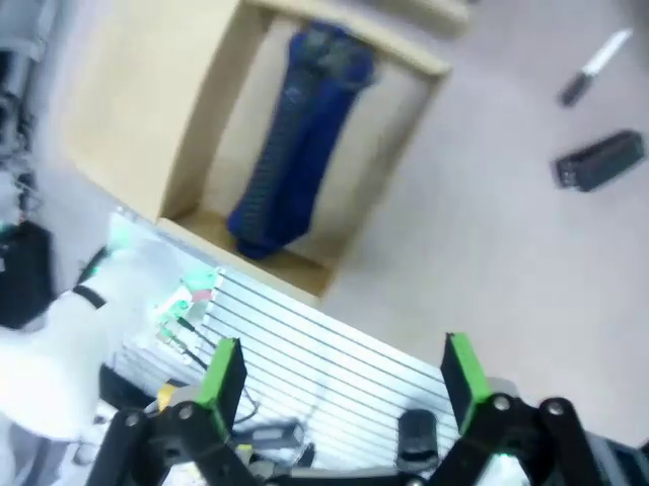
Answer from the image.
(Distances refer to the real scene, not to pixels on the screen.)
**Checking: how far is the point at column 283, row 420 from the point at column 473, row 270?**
51.7 cm.

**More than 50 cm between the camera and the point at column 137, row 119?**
No.

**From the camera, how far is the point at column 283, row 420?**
69.2 cm.

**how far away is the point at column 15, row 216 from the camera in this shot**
164.0 cm.

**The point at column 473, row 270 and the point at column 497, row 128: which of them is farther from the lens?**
The point at column 473, row 270.

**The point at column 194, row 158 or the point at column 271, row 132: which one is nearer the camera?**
The point at column 271, row 132.

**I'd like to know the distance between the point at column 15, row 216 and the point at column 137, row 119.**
215.7 cm.

